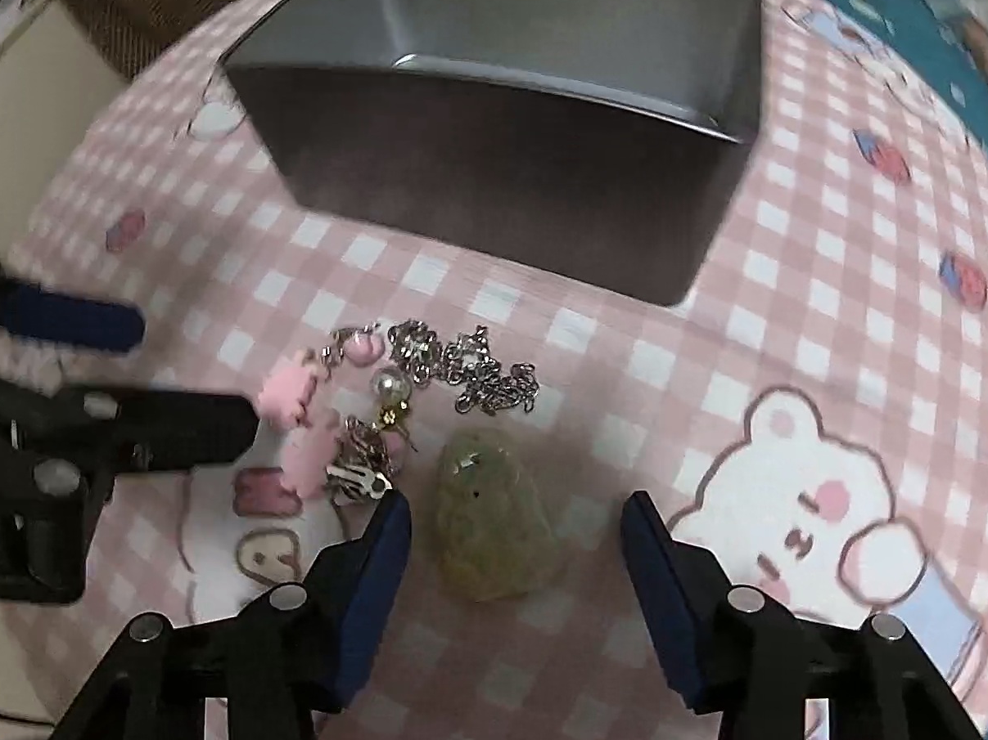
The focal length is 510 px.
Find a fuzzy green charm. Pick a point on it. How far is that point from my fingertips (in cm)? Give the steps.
Where the fingertips would meet: pixel (517, 515), depth ~ 12.9 cm
Fuzzy green charm: pixel (494, 523), depth ~ 12.3 cm
Ahead = object depth - fingertip depth = 12.3 - 12.9 = -0.6 cm
Right of the fingertips ~ -0.6 cm
Down from the fingertips ~ 0.1 cm
Distance = sqrt(ahead**2 + right**2 + down**2) = sqrt((-0.6)**2 + (-0.6)**2 + 0.1**2) = 0.9 cm
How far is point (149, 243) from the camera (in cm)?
16.8
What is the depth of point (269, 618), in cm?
6.7
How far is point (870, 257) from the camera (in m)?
0.148
